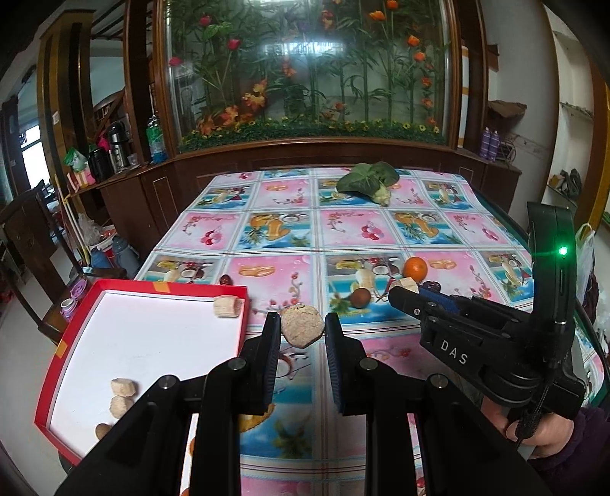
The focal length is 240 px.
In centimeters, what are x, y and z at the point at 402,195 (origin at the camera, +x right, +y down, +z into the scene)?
(24.7, -15.4, 52.8)

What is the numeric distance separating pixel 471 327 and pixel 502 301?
250 mm

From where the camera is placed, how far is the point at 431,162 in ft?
4.03

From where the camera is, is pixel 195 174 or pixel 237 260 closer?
pixel 237 260

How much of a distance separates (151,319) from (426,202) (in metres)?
0.60

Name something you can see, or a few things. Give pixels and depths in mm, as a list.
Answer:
- brown round fruit (360,297): 266 mm
- red tray (140,337): 230 mm

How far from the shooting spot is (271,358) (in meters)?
0.09

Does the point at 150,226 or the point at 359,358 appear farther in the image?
the point at 150,226

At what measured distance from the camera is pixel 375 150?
1225 mm

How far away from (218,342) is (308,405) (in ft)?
0.39

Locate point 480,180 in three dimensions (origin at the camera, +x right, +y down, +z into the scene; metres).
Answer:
(1.144, -0.500, 1.128)

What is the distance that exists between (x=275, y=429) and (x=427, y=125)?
1.62 m

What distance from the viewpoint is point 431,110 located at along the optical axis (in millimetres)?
1111

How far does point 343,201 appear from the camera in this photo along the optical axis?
1.671 ft

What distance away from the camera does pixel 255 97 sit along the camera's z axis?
107.2 cm

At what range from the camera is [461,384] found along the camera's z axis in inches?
6.69

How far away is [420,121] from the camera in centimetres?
116.3

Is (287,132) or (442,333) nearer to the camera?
(442,333)
